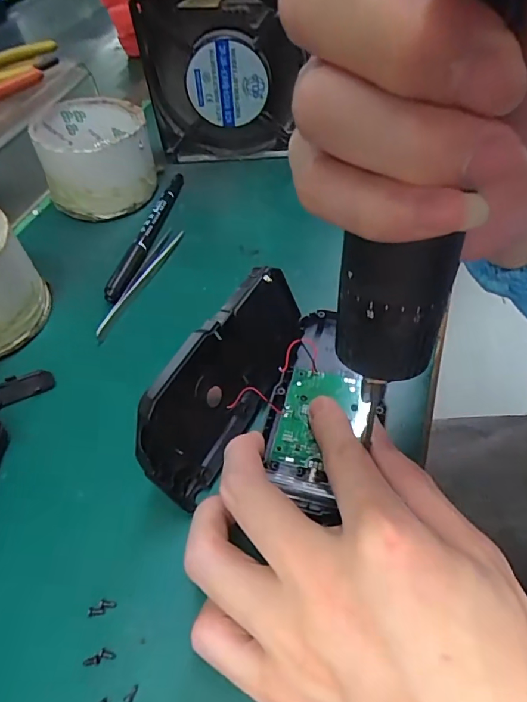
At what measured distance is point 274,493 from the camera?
0.173m

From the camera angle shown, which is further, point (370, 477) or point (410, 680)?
point (370, 477)

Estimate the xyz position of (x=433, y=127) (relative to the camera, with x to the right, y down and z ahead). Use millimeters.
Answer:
(37, -48, 100)

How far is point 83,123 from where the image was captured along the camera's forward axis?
0.370m

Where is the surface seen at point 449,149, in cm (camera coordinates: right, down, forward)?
(4.1, -4.4, 10.2)

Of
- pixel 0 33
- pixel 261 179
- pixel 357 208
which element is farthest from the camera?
pixel 0 33

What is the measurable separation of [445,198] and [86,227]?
1.003ft

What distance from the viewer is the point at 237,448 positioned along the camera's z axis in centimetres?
20.0

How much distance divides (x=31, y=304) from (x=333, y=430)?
197mm

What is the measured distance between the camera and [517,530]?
0.346m

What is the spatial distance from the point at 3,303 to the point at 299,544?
0.212m

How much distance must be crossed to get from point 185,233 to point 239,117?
10.7 centimetres

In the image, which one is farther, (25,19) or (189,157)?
(25,19)

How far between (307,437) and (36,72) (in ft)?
1.137

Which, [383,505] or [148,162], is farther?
[148,162]

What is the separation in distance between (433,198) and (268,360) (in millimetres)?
147

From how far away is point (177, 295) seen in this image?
305 millimetres

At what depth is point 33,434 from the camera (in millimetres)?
248

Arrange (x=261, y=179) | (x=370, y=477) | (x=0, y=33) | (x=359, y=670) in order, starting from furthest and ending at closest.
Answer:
(x=0, y=33), (x=261, y=179), (x=370, y=477), (x=359, y=670)

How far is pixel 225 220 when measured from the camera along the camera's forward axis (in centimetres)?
35.0

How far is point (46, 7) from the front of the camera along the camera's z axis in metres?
0.721

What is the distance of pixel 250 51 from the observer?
1.079 ft

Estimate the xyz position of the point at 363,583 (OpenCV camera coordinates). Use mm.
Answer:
(31, 72, 145)
